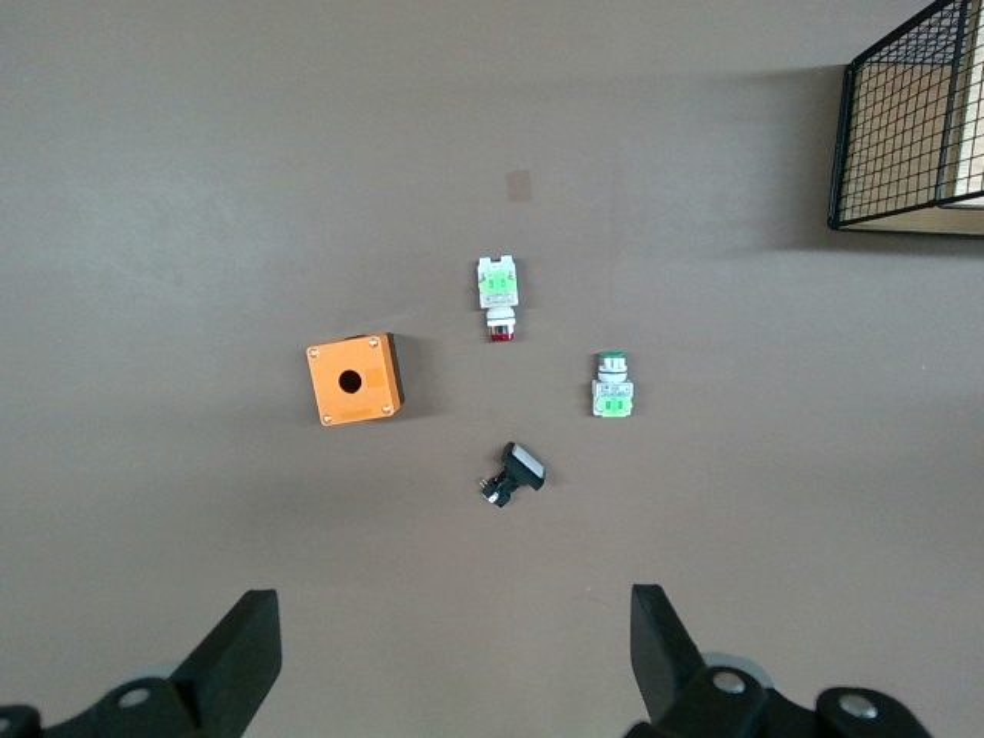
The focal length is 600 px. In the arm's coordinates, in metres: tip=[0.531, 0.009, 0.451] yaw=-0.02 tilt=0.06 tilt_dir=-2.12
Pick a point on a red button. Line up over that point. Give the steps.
Red button: pixel (495, 291)
Spot straight below the gripper: (501, 372)
Error right in the image ≈ -0.003 m
Error up in the image ≈ 0.083 m
Image right, in the arm's axes = (cos(yaw), sin(yaw)) = (cos(-0.02), sin(-0.02)) = (1.000, -0.020)
Image up, in the arm's axes = (-sin(yaw), cos(yaw)) = (0.020, 1.000)
Move = error right × image right + error up × image up = -0.003 × (1.000, -0.020) + 0.083 × (0.020, 1.000) = (-0.001, 0.083) m
Goal = tip + move = (0.531, 0.009) + (-0.001, 0.083) = (0.530, 0.092) m
Length of the move = √((-0.001)² + 0.083²) = 0.083 m
Lined up before moving (within 0.02 m)? 0.083 ≥ 0.02, so no
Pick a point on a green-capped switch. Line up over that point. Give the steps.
Green-capped switch: pixel (614, 386)
Spot straight below the gripper: (501, 372)
Error right in the image ≈ 0.112 m
Error up in the image ≈ -0.013 m
Image right, in the arm's axes = (cos(yaw), sin(yaw)) = (cos(-0.02), sin(-0.02)) = (1.000, -0.020)
Image up, in the arm's axes = (-sin(yaw), cos(yaw)) = (0.020, 1.000)
Move = error right × image right + error up × image up = 0.112 × (1.000, -0.020) + (-0.013) × (0.020, 1.000) = (0.112, -0.015) m
Goal = tip + move = (0.531, 0.009) + (0.112, -0.015) = (0.643, -0.006) m
Length of the move = √(0.112² + (-0.015)²) = 0.113 m
Lined up before moving (within 0.02 m)? 0.113 ≥ 0.02, so no
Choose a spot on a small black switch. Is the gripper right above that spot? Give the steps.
Small black switch: pixel (515, 472)
Spot straight below the gripper: (501, 372)
Error right in the image ≈ 0.013 m
Error up in the image ≈ -0.098 m
Image right, in the arm's axes = (cos(yaw), sin(yaw)) = (cos(-0.02), sin(-0.02)) = (1.000, -0.020)
Image up, in the arm's axes = (-sin(yaw), cos(yaw)) = (0.020, 1.000)
Move = error right × image right + error up × image up = 0.013 × (1.000, -0.020) + (-0.098) × (0.020, 1.000) = (0.011, -0.098) m
Goal = tip + move = (0.531, 0.009) + (0.011, -0.098) = (0.542, -0.089) m
Length of the move = √(0.011² + (-0.098)²) = 0.099 m
Lined up (within 0.02 m)? 0.099 ≥ 0.02, so no
